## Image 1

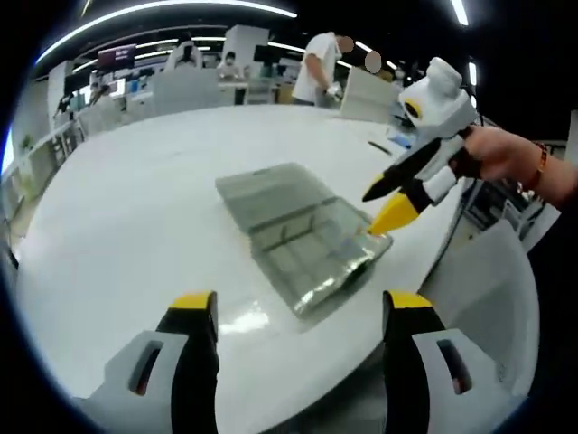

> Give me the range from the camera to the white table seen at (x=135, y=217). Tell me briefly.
Roughly 246 millimetres.
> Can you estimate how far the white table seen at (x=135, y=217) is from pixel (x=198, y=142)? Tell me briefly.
Around 336 millimetres.
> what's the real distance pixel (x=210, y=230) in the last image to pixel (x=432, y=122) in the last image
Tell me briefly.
316 millimetres
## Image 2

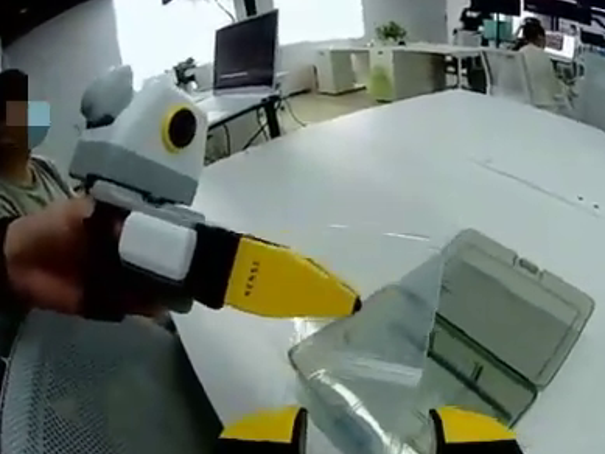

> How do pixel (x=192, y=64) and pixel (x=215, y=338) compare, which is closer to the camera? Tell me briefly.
Closer: pixel (x=215, y=338)
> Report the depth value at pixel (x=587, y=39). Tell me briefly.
Roughly 2546 millimetres from the viewpoint.
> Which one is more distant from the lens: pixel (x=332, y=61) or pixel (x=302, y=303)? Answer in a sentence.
I think pixel (x=332, y=61).
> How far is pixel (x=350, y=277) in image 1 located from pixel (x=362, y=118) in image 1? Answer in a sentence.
They're about 1323 millimetres apart.
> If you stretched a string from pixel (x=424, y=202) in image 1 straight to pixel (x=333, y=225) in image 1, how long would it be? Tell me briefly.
approx 181 millimetres
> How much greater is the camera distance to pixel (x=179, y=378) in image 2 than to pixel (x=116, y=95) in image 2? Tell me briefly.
138 millimetres farther.
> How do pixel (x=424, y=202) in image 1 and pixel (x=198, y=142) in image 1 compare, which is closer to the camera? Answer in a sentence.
Pixel (x=424, y=202) in image 1 is closer to the camera.
